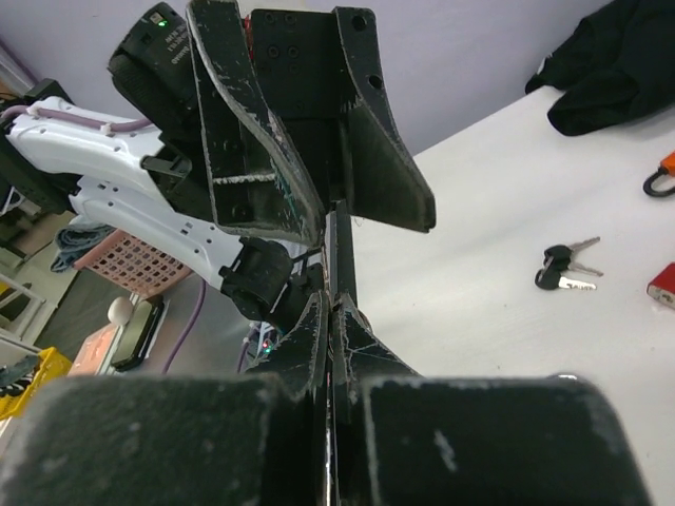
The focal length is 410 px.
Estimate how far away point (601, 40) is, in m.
0.540
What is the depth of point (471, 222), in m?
0.524
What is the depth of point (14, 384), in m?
2.670
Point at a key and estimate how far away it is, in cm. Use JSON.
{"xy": [550, 278], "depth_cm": 40.6}
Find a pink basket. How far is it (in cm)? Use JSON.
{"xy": [122, 258], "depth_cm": 80.6}
